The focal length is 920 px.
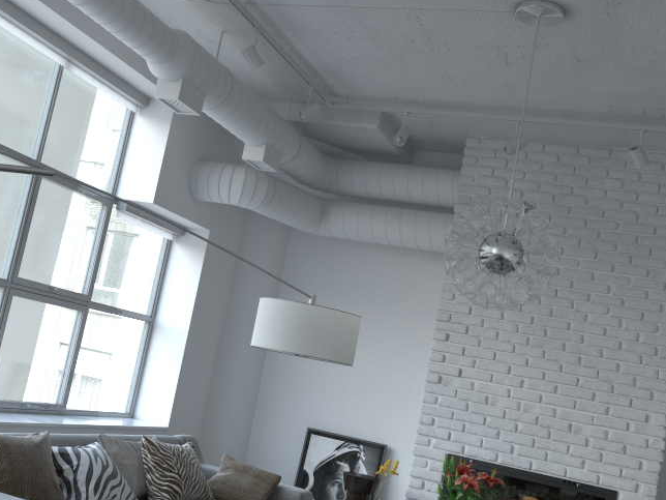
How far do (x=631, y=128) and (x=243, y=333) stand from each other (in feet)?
11.6

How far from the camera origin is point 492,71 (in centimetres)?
569

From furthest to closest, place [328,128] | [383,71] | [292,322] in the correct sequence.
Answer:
1. [328,128]
2. [383,71]
3. [292,322]

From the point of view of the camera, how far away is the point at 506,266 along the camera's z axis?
4274 millimetres

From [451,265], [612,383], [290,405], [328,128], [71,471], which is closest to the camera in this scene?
[71,471]

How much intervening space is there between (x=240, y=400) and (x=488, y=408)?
7.11ft

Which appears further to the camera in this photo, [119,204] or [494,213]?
[119,204]

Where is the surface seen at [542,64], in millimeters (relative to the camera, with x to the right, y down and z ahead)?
(1228, -1089, 5429)

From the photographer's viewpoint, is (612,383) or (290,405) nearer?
(612,383)

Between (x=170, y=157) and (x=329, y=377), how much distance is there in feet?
7.74

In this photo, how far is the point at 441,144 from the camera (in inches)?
296

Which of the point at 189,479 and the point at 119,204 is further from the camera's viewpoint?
the point at 119,204

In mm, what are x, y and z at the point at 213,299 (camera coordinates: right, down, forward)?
(-986, 409, 7538)

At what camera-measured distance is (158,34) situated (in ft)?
16.1

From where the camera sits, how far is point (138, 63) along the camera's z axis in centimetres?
602

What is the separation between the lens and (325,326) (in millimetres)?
3614

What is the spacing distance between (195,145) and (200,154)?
104 mm

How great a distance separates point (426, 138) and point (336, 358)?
408 cm

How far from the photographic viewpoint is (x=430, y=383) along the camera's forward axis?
6.85m

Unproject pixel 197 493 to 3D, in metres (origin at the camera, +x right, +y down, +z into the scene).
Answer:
(-0.71, 1.27, 4.82)

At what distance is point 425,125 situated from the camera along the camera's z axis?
708cm

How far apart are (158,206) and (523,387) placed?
291 cm

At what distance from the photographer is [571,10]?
4649mm
